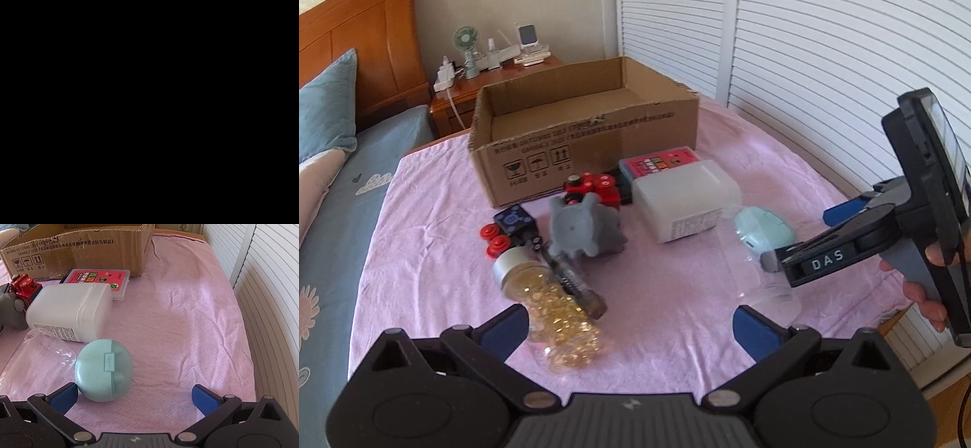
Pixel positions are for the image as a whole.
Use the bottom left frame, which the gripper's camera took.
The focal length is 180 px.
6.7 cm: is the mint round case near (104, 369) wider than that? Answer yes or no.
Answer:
no
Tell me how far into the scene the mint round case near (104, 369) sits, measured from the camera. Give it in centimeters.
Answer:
14.0 cm.
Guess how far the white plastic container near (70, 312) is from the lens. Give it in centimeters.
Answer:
Approximately 15.8 cm.
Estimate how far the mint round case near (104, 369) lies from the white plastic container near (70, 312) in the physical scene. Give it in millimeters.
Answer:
I'd say 65 mm.
